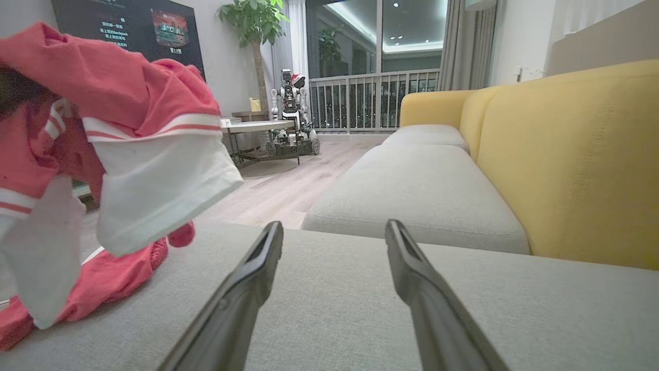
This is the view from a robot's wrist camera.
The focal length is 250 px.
Query: The spot at pixel (264,210) and the spot at pixel (438,99): which of them is farther from the lens? Format: JSON
Result: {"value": "spot at pixel (438,99)"}
Query: distance the spot at pixel (264,210) and the spot at pixel (438,99)
(Unit: meters) No need to be exact. Format: JSON
Result: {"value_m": 2.1}
Query: How far do you reckon the spot at pixel (378,51) is from the spot at pixel (273,165) in meters? No need to be exact. Format: JSON
Result: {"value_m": 2.4}
Query: distance the spot at pixel (160,245) and the spot at pixel (346,139)
(Unit: meters) No need to be exact. Format: JSON
Result: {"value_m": 3.9}
Query: Please compare the spot at pixel (273,165) and the spot at pixel (593,307) and say which is nearer to the camera. Format: JSON
Result: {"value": "spot at pixel (593,307)"}
